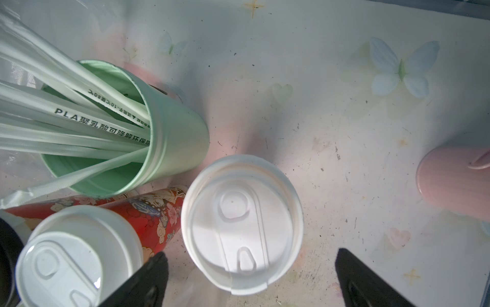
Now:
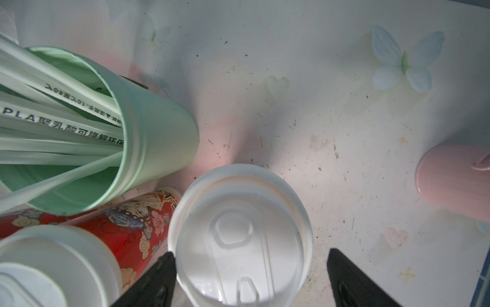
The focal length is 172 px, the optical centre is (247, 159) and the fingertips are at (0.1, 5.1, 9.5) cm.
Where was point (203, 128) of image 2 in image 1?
[213, 131]
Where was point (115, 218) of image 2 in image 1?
[137, 205]
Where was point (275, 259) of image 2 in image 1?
[269, 232]
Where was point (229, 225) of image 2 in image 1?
[230, 202]
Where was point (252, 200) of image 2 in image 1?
[250, 181]
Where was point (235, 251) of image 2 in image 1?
[235, 224]
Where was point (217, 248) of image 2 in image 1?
[220, 221]
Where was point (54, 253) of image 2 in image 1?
[93, 227]
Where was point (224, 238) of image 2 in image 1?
[226, 213]
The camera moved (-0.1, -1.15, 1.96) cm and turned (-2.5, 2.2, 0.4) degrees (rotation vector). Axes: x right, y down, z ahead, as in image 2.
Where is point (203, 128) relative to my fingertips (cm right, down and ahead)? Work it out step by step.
Match in image 1: (213, 131)
Lens distortion: small
Corrected for the turn = (213, 131) rotated by (2.5, -2.2, -0.4) degrees = (206, 123)
Shift in y = 123 - 128 = -5 px, too small to triangulate
Depth ≈ 27.3 cm
Right of the camera ≈ -6.9 cm
Down from the camera ≈ -4.5 cm
Offset = (right, down, depth) - fingertips = (-6.9, -4.5, 27.3) - (0.1, 5.1, 9.5) = (-7.0, -9.6, 17.8) cm
Is that point where the fingertips would close? no
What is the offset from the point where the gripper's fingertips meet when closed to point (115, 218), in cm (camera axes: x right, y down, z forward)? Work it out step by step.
Match in image 1: (137, 205)
Lens distortion: small
Corrected for the turn = (137, 205) rotated by (2.5, -2.2, -0.4) degrees = (129, 199)
Shift in y = 199 - 218 = -19 px
Pixels from centre = 199 - 159 = 40 px
Depth = (focal length · move down - pixels from centre · move ahead) / shift = (172 · (-1.15) - 40 · 1.96) / (-19) = (-197.8 - 78.4) / (-19) = -276.2 / (-19) = 14.5 cm
Right of the camera ≈ -11.1 cm
Down from the camera ≈ 4.6 cm
Offset = (right, down, depth) - fingertips = (-11.1, 4.6, 14.5) - (0.1, 5.1, 9.5) = (-11.2, -0.5, 5.0) cm
Is that point where the fingertips would close? no
